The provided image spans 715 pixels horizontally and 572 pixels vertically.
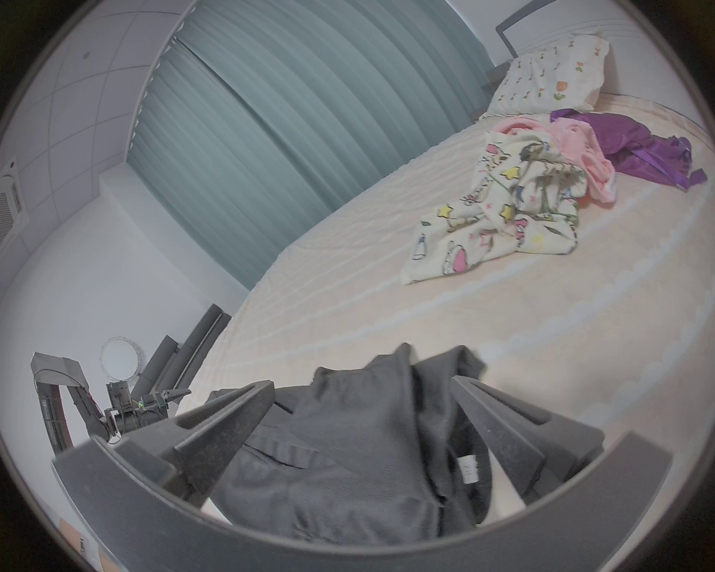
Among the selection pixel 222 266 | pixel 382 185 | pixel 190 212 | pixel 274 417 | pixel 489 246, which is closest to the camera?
pixel 489 246

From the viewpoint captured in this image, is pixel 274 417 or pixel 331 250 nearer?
pixel 274 417

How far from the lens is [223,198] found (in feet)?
5.11

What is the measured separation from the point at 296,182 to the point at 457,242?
1569mm

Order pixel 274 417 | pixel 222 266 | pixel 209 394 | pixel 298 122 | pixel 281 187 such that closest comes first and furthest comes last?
pixel 274 417 → pixel 209 394 → pixel 298 122 → pixel 281 187 → pixel 222 266

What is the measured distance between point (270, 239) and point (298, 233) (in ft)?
1.14

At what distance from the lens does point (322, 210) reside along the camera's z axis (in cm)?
155.9

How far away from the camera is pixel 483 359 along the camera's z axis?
5.42 inches

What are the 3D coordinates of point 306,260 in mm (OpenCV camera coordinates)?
(-201, -103, 749)

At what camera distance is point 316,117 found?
1.07 meters

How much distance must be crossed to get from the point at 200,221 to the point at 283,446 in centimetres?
243.1

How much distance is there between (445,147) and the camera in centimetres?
69.6

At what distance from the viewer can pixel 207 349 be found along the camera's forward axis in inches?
69.31

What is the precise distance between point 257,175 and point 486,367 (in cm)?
189.3

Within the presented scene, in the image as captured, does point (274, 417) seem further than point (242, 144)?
No

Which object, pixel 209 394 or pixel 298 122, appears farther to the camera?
pixel 298 122

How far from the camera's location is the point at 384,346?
21.8 centimetres

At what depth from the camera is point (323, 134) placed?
3.787 ft

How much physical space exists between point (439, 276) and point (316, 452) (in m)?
0.25

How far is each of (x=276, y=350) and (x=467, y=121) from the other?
168.5 cm

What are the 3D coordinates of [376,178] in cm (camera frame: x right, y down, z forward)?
(14.4, -80.1, 131.7)

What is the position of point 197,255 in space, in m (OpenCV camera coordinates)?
(-1.972, -0.379, 1.959)

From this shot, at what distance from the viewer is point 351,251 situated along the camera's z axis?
1.619 ft
